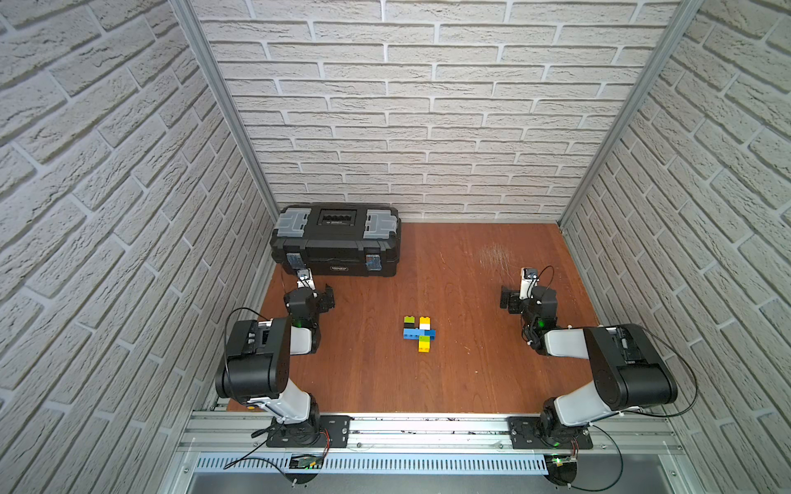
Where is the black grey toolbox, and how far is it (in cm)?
(307, 239), 92.1 cm
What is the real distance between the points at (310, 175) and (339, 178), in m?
0.106
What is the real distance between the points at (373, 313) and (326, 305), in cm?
16.5
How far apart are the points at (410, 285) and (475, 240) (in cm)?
32.9
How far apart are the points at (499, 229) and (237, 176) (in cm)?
96.7
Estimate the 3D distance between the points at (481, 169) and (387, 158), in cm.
34.4
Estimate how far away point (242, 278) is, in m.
1.020
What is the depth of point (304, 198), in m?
1.191
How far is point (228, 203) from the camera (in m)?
0.916
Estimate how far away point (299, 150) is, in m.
1.025
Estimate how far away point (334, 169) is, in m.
1.093
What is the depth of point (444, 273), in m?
1.072
